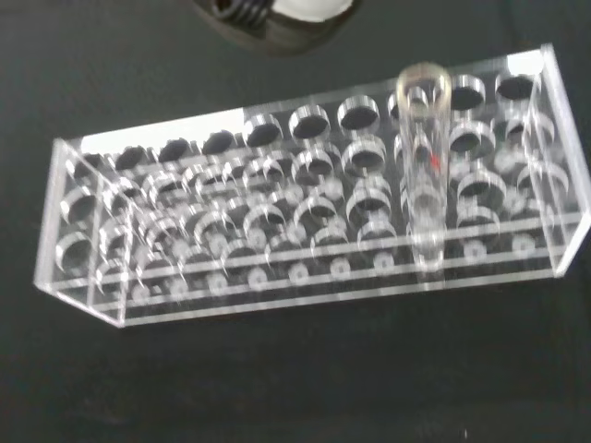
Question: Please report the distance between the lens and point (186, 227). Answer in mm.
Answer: Roughly 343 millimetres from the viewpoint.

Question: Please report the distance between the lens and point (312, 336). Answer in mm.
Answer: Roughly 306 millimetres from the viewpoint.

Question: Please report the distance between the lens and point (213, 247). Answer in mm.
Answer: Roughly 332 millimetres from the viewpoint.

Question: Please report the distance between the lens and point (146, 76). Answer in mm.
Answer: Roughly 410 millimetres from the viewpoint.

